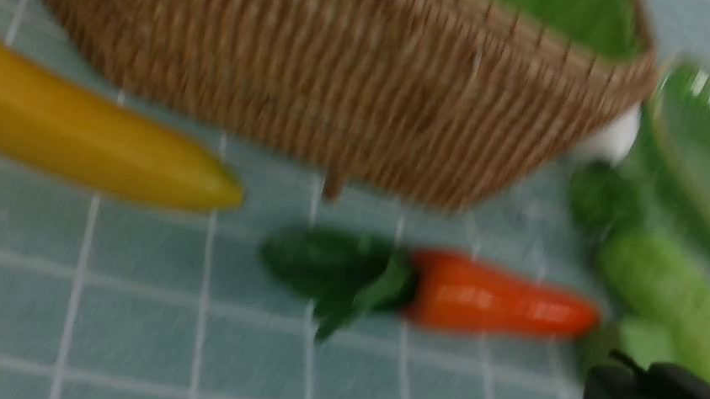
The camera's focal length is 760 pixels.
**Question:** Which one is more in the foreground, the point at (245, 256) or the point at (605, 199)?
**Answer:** The point at (245, 256).

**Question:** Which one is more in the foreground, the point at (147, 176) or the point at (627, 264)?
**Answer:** The point at (147, 176).

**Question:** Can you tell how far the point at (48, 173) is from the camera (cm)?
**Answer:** 32.3 cm.

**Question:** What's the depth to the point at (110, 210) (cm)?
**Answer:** 33.2 cm.

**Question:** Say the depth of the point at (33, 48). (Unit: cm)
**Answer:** 34.8 cm.

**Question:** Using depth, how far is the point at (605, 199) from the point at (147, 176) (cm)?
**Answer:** 33.8 cm.

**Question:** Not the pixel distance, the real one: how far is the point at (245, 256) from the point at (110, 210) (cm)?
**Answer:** 6.7 cm.

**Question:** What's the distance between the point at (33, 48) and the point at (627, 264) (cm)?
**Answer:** 37.2 cm.

